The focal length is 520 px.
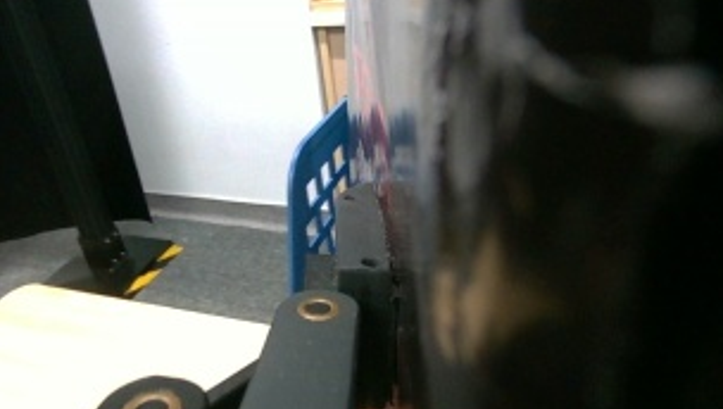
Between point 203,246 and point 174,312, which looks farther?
point 203,246

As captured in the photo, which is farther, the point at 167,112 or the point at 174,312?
the point at 167,112

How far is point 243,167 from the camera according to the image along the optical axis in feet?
5.690

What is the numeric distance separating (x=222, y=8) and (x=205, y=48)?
14.3 centimetres

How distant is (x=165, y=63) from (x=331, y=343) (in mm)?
1708

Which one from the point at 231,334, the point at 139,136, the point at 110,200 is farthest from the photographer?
the point at 139,136

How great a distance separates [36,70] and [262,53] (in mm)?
606

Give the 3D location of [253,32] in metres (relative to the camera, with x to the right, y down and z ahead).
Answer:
(-0.311, -0.496, 1.463)

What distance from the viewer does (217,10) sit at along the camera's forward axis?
57.35 inches

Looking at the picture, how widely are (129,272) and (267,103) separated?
2.262 ft

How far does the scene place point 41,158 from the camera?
160.2 centimetres

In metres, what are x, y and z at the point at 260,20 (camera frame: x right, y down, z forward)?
(-0.286, -0.521, 1.438)

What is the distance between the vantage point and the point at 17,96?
1.500 m

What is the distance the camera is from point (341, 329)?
0.072 meters

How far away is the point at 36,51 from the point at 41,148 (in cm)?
37.0

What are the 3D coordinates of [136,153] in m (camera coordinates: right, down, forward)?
(-0.808, -0.184, 1.825)

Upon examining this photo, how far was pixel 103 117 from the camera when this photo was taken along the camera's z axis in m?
1.465

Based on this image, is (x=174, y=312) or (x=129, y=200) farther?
(x=129, y=200)

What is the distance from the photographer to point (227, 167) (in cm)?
175.6

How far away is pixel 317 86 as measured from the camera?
59.19 inches

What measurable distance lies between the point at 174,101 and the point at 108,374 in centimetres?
132.9

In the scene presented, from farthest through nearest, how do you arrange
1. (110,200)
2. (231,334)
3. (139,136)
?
(139,136) → (110,200) → (231,334)

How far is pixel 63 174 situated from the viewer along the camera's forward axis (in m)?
1.510
